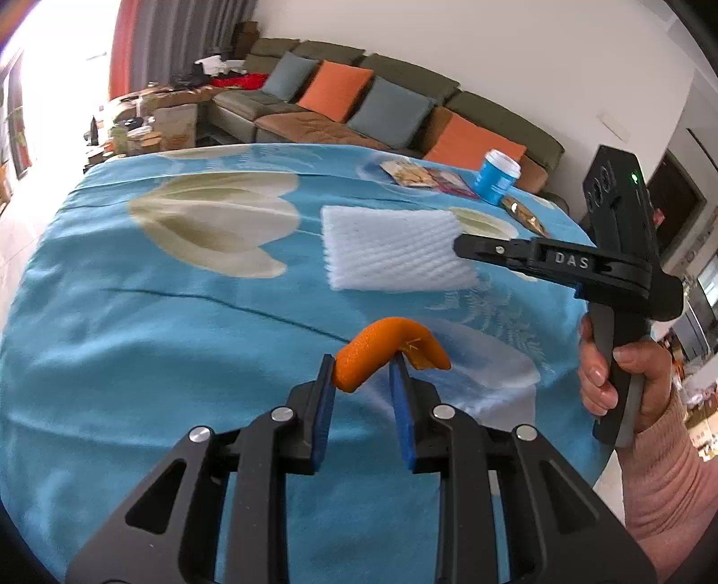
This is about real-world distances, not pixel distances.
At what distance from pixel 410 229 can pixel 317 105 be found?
171.8cm

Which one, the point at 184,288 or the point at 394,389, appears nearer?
the point at 394,389

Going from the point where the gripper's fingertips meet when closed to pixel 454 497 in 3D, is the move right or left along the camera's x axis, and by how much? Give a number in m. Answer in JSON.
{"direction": "right", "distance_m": 0.021}

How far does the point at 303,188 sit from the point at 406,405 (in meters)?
0.220

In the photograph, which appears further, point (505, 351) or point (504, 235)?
point (504, 235)

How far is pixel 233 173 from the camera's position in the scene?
0.228 meters

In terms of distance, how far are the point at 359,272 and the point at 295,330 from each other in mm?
58

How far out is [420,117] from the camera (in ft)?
3.998

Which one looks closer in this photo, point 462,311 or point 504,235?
point 462,311

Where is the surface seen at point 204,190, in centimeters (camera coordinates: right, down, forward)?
(-13.8, -8.7, 20.2)

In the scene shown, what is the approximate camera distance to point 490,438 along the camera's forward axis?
69mm

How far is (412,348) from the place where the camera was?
12.6 centimetres

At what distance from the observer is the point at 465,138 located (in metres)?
1.132

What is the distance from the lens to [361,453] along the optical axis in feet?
0.376

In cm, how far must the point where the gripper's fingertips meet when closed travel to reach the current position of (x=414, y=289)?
8.3

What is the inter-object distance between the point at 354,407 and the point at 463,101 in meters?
1.664

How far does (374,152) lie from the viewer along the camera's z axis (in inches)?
13.26

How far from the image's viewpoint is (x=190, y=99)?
1356 mm

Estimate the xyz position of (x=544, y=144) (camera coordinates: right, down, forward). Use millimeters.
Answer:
(952, -760, 1061)

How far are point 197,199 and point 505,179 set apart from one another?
38.9cm

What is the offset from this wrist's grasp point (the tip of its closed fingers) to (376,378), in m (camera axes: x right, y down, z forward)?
(0.008, 0.013, 0.015)

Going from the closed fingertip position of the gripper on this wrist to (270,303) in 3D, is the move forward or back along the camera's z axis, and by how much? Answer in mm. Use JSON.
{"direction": "forward", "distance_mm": 26}

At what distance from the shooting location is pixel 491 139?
107.1 cm

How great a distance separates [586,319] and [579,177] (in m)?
1.587

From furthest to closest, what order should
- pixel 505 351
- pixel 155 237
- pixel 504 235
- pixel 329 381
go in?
pixel 504 235 > pixel 505 351 > pixel 155 237 > pixel 329 381

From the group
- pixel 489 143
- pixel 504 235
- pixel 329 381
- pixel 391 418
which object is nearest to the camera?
pixel 329 381

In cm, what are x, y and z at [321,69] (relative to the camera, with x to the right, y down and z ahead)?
(-26.2, -144.7, 137.4)
